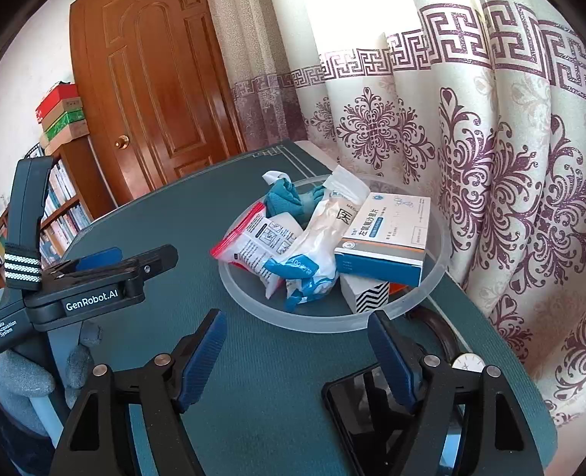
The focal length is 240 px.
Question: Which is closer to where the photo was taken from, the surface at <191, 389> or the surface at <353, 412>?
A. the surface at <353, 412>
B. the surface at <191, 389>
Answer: B

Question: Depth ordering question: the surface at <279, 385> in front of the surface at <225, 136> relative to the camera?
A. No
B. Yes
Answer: B

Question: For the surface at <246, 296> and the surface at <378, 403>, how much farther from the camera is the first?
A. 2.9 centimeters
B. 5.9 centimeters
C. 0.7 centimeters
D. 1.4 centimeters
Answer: B

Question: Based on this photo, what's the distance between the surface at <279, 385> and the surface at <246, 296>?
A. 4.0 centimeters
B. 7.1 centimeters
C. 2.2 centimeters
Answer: B

